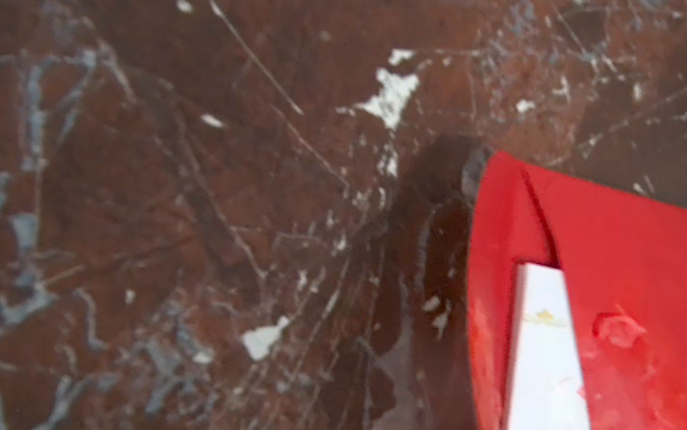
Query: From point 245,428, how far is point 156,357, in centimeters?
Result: about 1.8 cm
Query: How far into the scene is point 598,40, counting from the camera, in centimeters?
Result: about 12.3 cm
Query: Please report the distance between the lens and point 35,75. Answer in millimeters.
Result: about 101 mm
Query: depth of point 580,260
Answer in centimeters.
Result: about 10.6 cm
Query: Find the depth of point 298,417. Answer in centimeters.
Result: about 9.7 cm
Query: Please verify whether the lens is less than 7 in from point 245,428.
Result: yes
